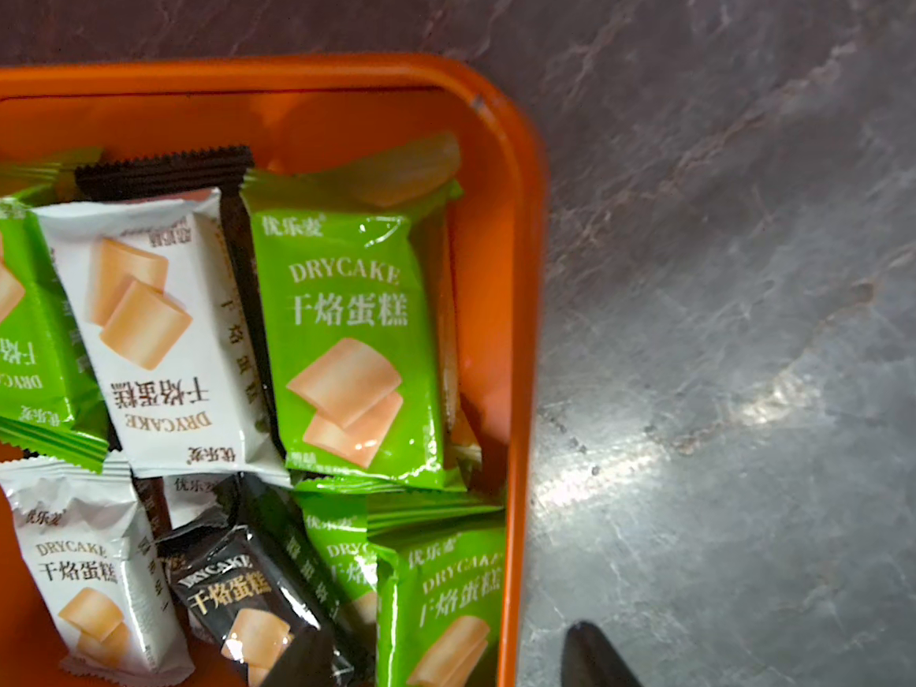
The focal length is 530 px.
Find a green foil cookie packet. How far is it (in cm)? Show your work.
Pixel: (352, 263)
Endpoints: (350, 165), (354, 475)
Span in the image = √((354 − 350)² + (475 − 165)²) = 310 px
Physical span ≈ 7.5 cm
Distance from the camera = focal length × physical span / span in the image = 530 × 7.5 / 310 = 12.8 cm
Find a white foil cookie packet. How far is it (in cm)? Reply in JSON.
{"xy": [79, 513], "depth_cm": 17.4}
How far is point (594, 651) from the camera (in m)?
0.09
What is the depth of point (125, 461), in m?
0.17
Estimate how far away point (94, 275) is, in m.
0.14
